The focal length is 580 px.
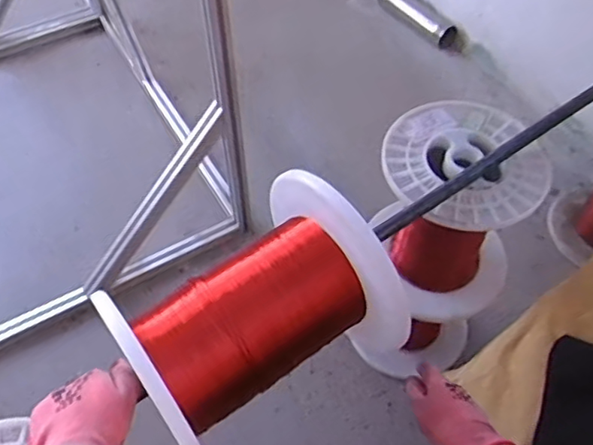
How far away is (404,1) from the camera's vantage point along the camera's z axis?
1.507 metres

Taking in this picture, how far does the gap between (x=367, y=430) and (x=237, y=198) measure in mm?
476

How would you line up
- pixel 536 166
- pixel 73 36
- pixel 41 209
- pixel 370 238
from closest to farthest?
1. pixel 370 238
2. pixel 536 166
3. pixel 41 209
4. pixel 73 36

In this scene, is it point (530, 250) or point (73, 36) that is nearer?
point (530, 250)

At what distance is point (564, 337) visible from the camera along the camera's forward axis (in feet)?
2.305

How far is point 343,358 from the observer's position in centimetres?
101.4

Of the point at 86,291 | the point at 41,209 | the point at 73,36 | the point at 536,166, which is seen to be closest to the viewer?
the point at 536,166

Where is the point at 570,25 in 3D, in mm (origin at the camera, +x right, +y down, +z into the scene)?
(544, -392, 1157)

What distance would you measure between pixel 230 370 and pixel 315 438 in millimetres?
484

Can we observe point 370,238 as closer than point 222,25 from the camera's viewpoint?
Yes

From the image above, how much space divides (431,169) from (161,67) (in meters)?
1.008

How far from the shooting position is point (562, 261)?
112.9 centimetres

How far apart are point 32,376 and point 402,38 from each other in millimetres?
1126

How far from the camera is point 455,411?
0.595 meters

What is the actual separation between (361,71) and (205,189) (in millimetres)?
606

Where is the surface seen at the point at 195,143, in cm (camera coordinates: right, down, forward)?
(-16.4, -12.8, 94.5)

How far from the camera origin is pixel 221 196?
1202mm

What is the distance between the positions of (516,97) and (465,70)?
143 millimetres

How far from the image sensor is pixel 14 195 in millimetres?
1253

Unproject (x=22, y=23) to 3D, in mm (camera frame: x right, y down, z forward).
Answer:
(-689, -499, 1460)

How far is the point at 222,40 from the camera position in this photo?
2.650ft

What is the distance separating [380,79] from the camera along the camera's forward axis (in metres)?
1.542

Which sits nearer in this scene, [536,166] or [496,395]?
[536,166]
